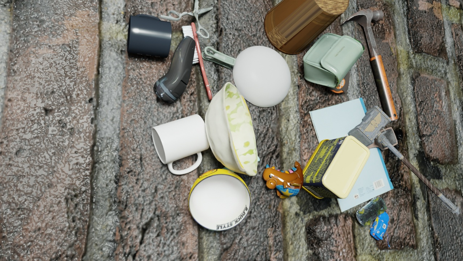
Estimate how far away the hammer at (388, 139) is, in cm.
81.9
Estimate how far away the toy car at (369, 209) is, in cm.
81.1
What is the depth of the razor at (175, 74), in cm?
67.1
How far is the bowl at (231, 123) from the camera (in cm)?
65.6
